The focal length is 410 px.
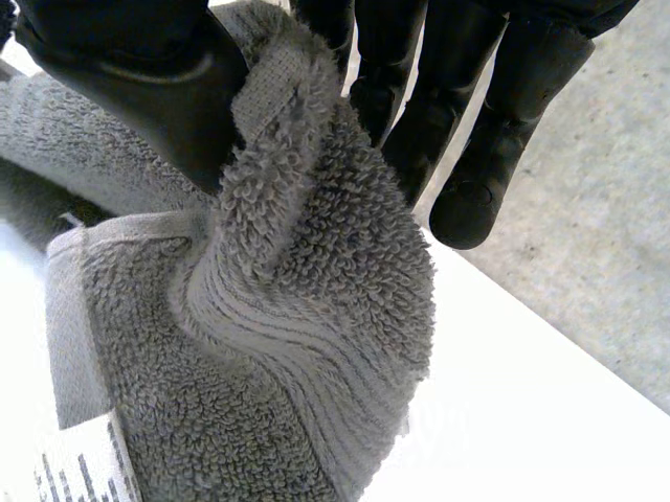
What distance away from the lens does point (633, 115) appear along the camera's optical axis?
545mm

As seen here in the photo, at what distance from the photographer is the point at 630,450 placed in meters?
0.480

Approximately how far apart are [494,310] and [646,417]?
0.749 feet

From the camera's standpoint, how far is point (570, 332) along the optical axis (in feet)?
2.006

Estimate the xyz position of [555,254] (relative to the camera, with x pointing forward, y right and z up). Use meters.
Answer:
(0.613, 0.335, -0.011)

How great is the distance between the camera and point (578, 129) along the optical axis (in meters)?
0.581

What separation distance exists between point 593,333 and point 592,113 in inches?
12.35

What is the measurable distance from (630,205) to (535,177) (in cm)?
12.7

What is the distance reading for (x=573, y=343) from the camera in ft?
1.989

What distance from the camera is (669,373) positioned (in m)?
0.552

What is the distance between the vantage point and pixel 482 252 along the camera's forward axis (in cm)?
67.1

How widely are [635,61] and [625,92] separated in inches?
1.55

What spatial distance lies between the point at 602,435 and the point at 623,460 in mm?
29

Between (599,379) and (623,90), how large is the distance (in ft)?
1.292

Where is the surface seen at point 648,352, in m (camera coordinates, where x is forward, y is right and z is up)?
(0.562, 0.437, -0.145)

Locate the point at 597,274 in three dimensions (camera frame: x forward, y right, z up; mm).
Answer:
(586, 381, -39)

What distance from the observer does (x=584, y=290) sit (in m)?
0.596

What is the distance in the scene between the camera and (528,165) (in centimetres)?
62.1
